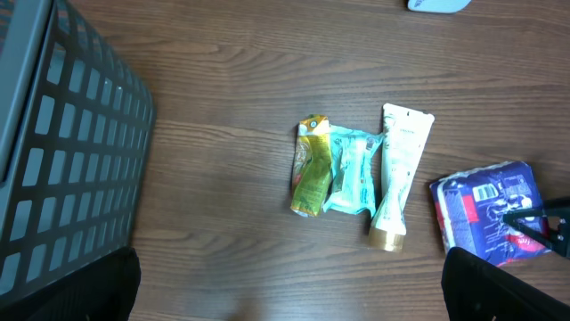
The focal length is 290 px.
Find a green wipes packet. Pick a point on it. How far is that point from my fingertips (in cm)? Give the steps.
Where the fingertips would meet: pixel (283, 263), depth ≈ 9.5 cm
Green wipes packet: pixel (354, 144), depth ≈ 40.3 cm
Forward = object depth − fingertip depth = 40.3 − 9.5 = 30.8 cm
Right of the fingertips ≈ 9.6 cm
Down from the fingertips ≈ -5.8 cm
Straight-line distance = √(forward² + right² + down²) = √(30.8² + 9.6² + (-5.8)²) = 32.8 cm
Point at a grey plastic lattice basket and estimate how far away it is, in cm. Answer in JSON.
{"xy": [77, 111], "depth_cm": 22.9}
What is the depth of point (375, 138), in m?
0.418
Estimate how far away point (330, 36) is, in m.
0.447
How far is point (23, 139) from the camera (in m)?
0.171
